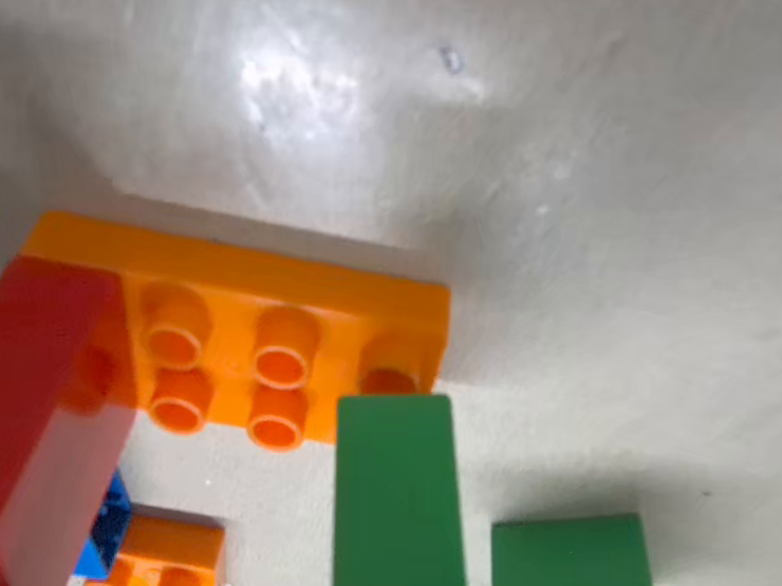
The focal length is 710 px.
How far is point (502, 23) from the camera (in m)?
0.09
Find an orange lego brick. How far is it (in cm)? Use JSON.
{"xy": [263, 333], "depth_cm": 10.5}
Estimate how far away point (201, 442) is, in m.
0.15
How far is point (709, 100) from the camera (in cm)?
8.9
